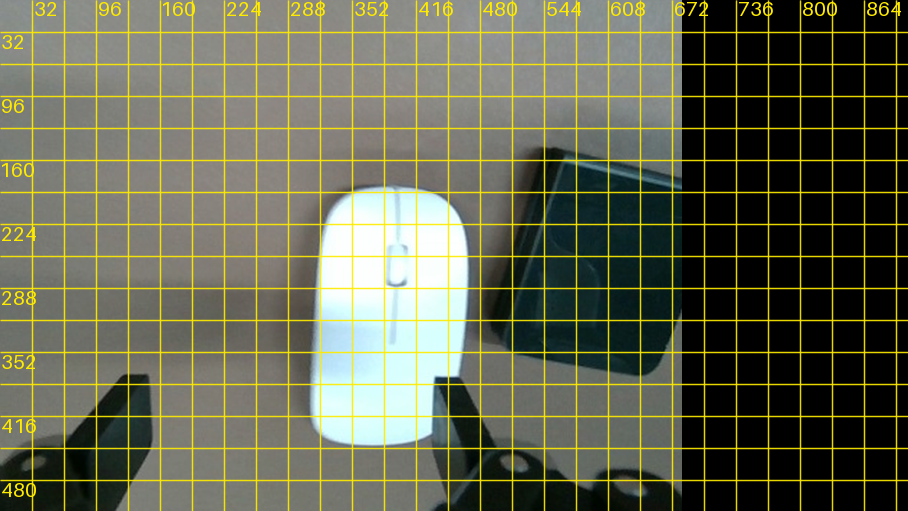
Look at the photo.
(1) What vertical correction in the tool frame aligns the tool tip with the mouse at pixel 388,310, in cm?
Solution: 1.9 centimetres up
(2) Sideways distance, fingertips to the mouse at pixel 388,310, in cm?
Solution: 3.3 centimetres right
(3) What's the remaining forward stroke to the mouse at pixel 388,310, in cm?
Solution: 4.5 centimetres
